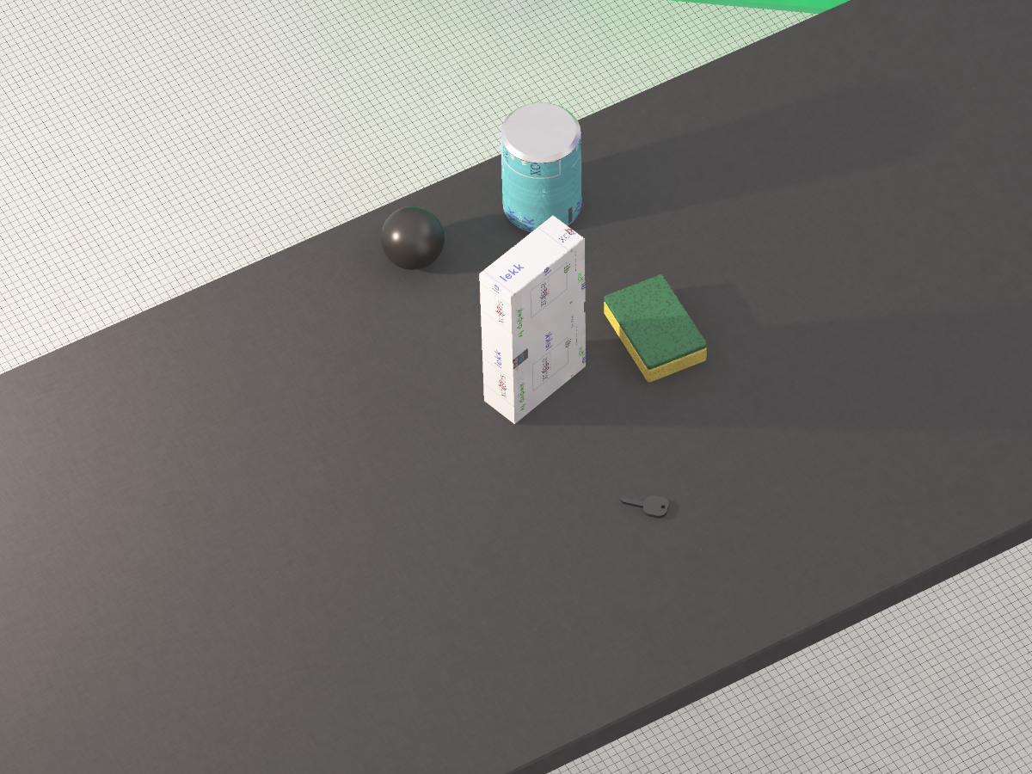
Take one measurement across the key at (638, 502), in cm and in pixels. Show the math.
Real size ≈ 4.2 cm
Edge pixels: (621, 499), (668, 509)
Size in pixels = √((668 − 621)² + (509 − 499)²) = 48 px
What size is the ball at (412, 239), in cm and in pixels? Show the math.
Real size ≈ 5.8 cm
Edge pixels: (412, 206), (412, 269)
Size in pixels = 269 − 206 = 63 px
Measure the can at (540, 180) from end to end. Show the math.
Real size ≈ 11.6 cm
Edge pixels: (540, 102), (540, 224)
Size in pixels = 224 − 102 = 122 px
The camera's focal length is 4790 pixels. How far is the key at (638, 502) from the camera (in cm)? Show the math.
Distance from the camera = focal length × real size ÷ size in pixels = 4790 × 4.2 ÷ 48 = 419.1 cm
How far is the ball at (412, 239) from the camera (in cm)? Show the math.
Distance from the camera = focal length × real size ÷ size in pixels = 4790 × 5.8 ÷ 63 = 441.0 cm
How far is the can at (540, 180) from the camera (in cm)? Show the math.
Distance from the camera = focal length × real size ÷ size in pixels = 4790 × 11.6 ÷ 122 = 455.4 cm
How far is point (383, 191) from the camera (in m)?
5.478
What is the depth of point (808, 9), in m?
5.631
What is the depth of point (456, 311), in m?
4.430
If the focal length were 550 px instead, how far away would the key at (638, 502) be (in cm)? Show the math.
Distance from the camera = focal length × real size ÷ size in pixels = 550 × 4.2 ÷ 48 = 48.1 cm
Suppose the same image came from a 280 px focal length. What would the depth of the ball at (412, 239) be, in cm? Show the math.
Distance from the camera = focal length × real size ÷ size in pixels = 280 × 5.8 ÷ 63 = 25.8 cm
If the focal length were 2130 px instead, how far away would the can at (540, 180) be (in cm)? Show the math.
Distance from the camera = focal length × real size ÷ size in pixels = 2130 × 11.6 ÷ 122 = 202.5 cm
